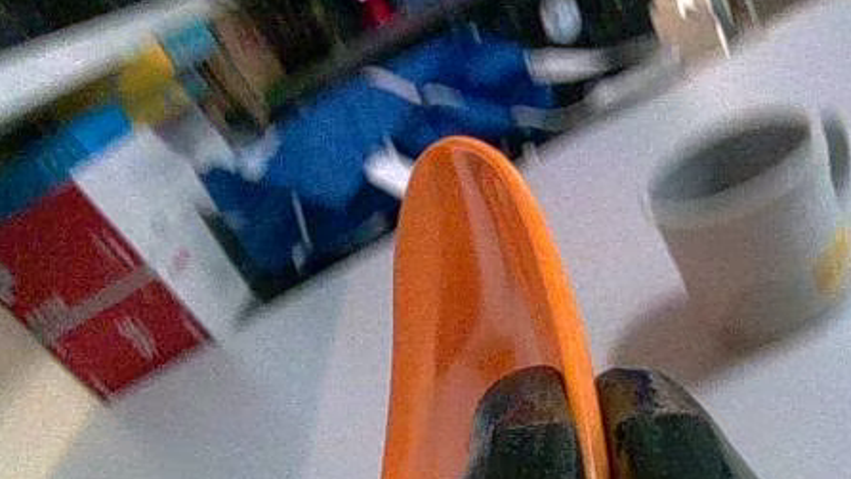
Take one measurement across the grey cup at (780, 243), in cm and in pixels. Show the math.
Real span ≈ 10.0 cm
Endpoints: (723, 121), (815, 318)
Span in the image = sqrt((815 - 723)^2 + (318 - 121)^2) = 217 px
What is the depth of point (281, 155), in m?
0.81
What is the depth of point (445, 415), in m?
0.20
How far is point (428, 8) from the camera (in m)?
0.99
